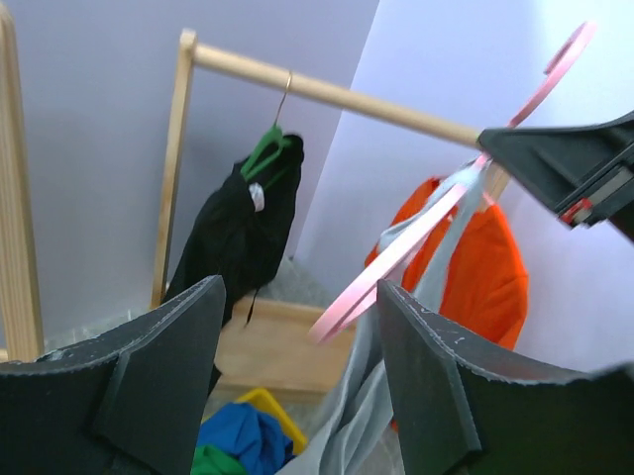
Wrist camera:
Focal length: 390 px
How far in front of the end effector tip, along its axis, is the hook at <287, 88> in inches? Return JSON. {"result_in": 16.4}
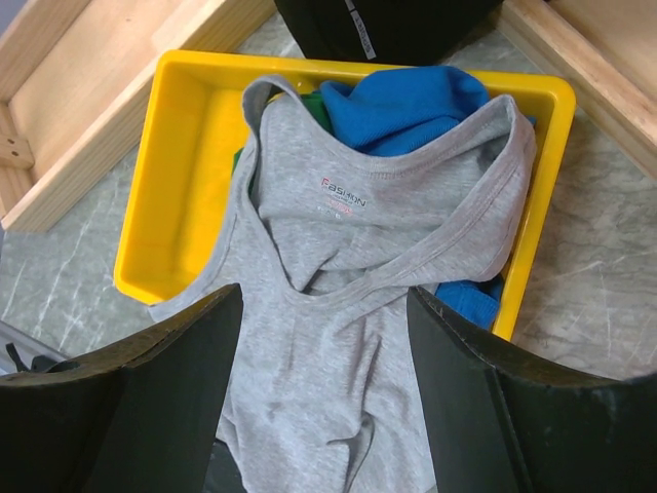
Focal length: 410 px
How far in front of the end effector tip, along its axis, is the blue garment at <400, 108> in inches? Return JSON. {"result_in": 5.8}
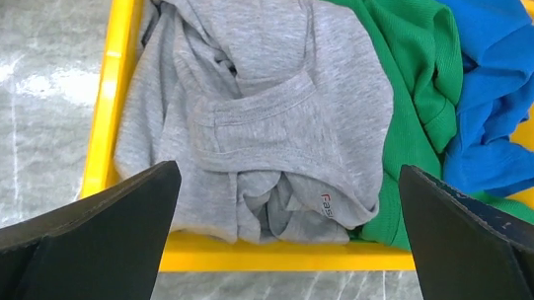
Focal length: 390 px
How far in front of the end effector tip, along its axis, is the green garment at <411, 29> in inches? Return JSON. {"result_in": 5.5}
